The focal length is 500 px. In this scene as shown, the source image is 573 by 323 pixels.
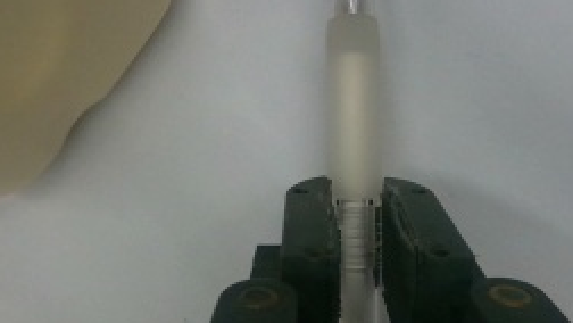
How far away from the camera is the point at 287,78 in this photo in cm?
11.7

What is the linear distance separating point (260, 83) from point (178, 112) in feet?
0.070

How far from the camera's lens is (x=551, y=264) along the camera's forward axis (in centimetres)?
10.4

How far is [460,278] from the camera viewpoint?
7.1 centimetres

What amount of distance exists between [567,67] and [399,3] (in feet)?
0.131

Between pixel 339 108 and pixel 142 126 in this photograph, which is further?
pixel 142 126

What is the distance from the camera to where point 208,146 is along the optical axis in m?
0.120

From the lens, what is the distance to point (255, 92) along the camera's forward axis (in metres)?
0.119

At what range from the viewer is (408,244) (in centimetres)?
7.8

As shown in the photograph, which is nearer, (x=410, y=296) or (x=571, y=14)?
(x=410, y=296)

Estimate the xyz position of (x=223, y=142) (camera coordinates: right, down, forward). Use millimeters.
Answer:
(-15, -4, 119)

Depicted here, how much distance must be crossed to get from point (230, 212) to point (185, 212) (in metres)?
0.011

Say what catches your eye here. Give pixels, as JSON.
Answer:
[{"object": "clear pen", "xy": [351, 135]}]

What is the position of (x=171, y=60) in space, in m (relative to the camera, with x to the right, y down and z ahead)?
(-0.028, -0.024, 0.123)

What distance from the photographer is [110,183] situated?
4.87 inches

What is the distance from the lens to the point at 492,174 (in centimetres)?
10.8

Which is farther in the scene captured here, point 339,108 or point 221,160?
point 221,160
